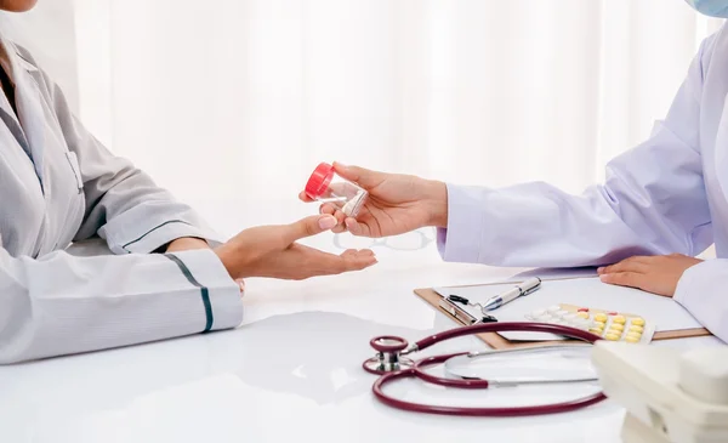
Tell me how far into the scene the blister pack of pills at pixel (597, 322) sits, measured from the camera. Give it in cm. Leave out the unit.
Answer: 98.3
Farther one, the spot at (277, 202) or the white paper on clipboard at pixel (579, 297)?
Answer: spot at (277, 202)
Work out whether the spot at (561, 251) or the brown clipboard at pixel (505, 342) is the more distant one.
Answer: spot at (561, 251)
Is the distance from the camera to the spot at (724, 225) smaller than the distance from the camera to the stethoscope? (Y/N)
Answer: N.
